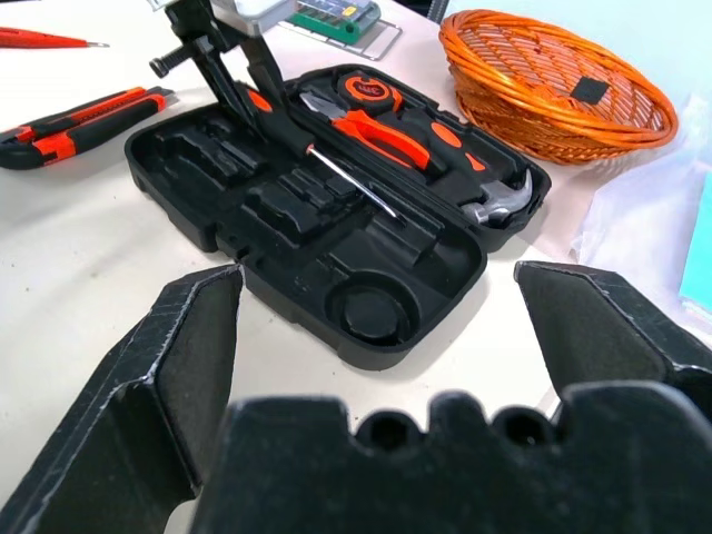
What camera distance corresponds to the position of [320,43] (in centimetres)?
53.1

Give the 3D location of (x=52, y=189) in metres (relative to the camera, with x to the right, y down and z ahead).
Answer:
(-0.195, -0.050, 0.284)

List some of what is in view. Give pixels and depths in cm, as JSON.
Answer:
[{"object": "tester screwdriver", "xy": [46, 40], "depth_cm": 38.7}]

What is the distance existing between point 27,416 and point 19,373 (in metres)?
0.024

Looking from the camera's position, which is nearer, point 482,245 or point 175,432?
point 175,432

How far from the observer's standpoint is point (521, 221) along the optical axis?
34.2 centimetres

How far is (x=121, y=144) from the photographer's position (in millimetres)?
330

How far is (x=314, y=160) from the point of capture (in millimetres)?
336

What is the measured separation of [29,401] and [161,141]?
0.186 meters

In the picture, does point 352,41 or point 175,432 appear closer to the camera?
point 175,432

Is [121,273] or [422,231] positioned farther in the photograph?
[422,231]

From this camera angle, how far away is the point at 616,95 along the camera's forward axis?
48.4 cm

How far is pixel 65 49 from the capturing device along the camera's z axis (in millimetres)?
398

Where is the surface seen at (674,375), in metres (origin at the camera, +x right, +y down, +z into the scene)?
(0.043, 0.015, 0.058)

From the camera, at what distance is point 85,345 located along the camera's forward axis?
221 millimetres

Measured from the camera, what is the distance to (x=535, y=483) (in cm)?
4.1

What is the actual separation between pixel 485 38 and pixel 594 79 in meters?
0.134

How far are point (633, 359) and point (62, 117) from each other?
0.369 metres
